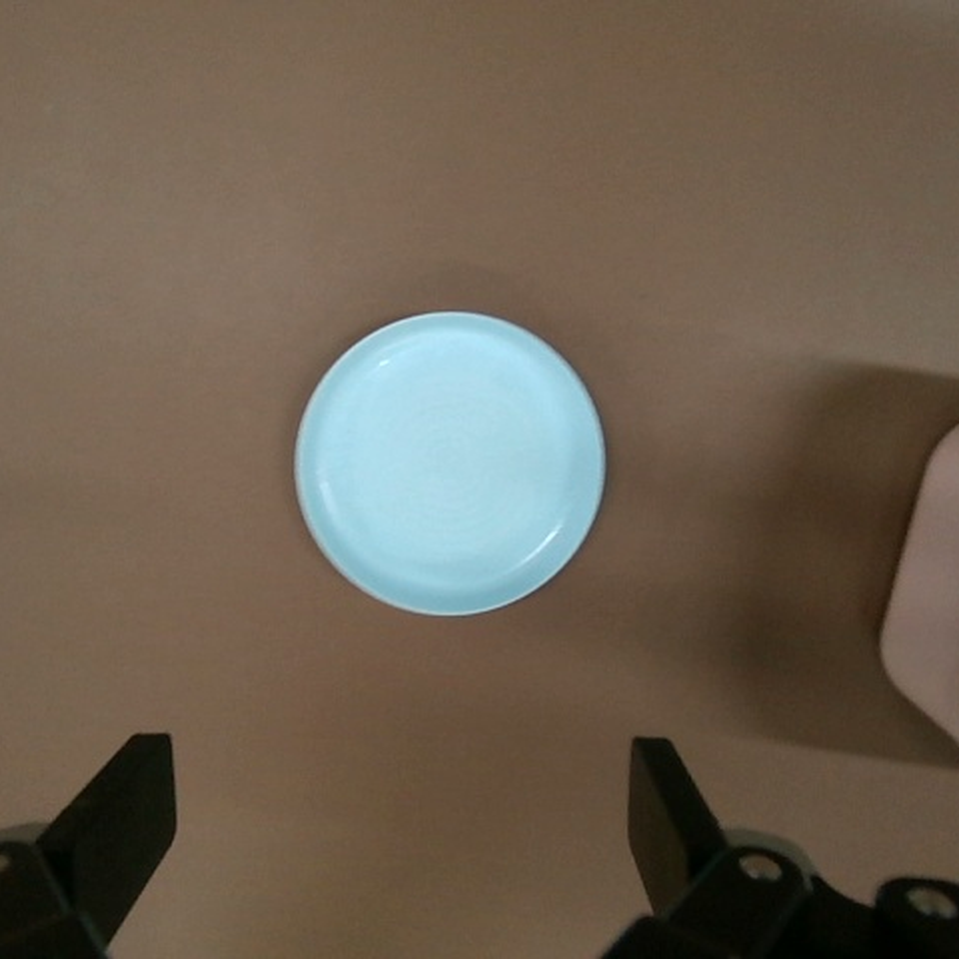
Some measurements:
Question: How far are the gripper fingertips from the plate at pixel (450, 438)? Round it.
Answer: Around 33cm to the plate at pixel (450, 438).

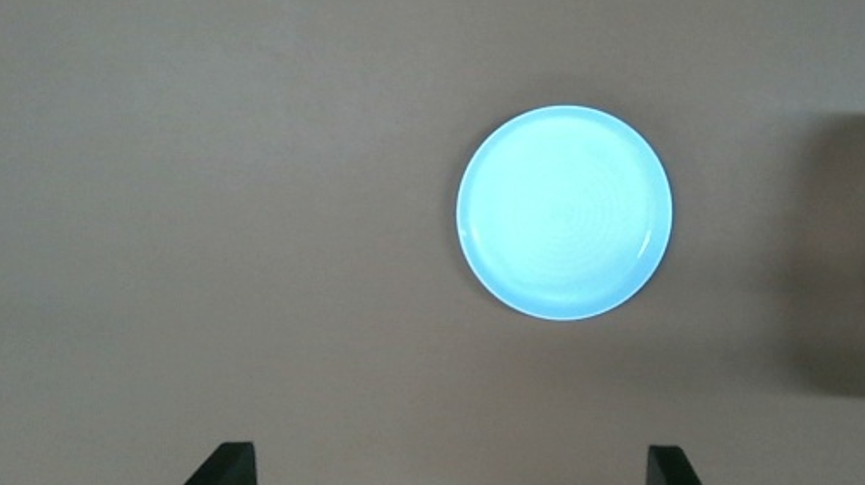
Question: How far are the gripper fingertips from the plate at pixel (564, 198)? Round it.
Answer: Around 44cm to the plate at pixel (564, 198).

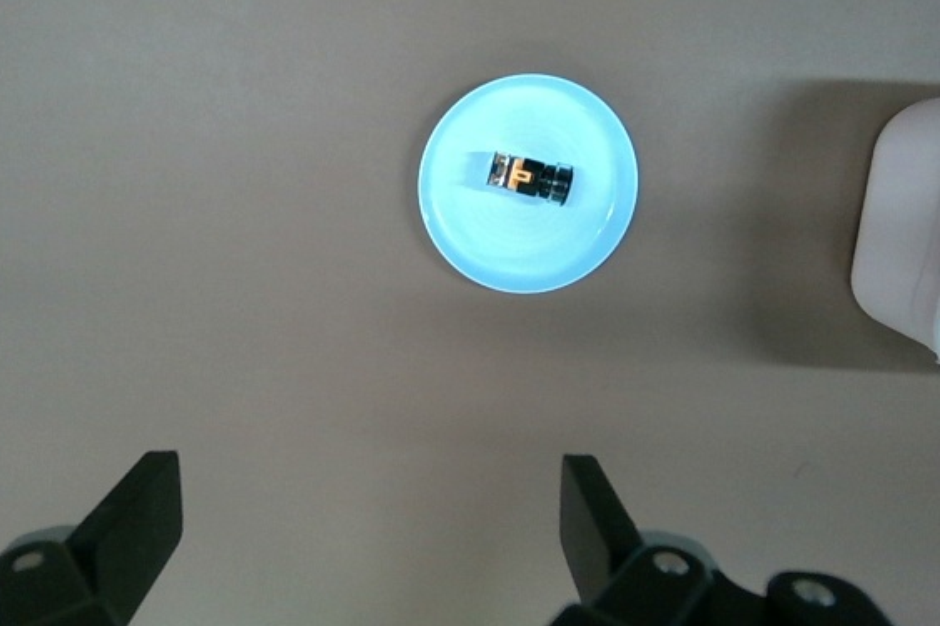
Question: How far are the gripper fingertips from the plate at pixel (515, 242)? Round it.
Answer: Around 42cm to the plate at pixel (515, 242).

